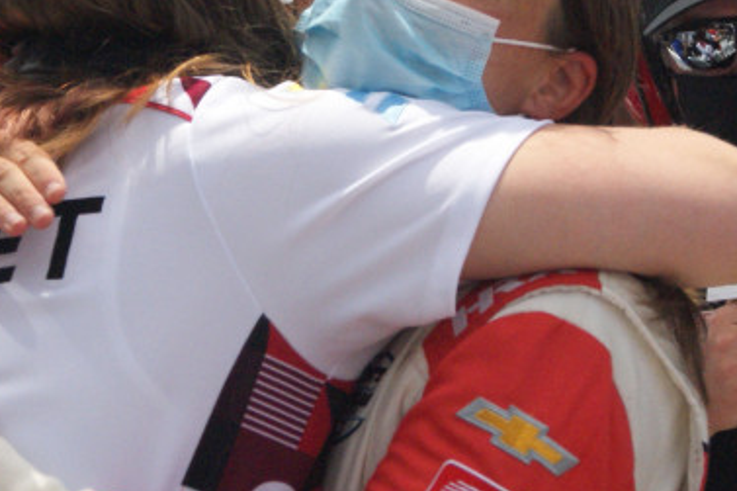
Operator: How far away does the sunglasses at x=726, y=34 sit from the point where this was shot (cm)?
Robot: 168.3 cm
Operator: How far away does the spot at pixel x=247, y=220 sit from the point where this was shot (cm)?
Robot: 117.5 cm
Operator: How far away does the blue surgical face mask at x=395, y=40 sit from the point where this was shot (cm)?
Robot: 127.8 cm
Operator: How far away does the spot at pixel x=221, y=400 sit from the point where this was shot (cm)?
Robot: 117.6 cm
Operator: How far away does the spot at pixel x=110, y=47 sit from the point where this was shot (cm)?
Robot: 126.1 cm
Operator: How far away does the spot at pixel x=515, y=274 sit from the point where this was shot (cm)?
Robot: 119.2 cm
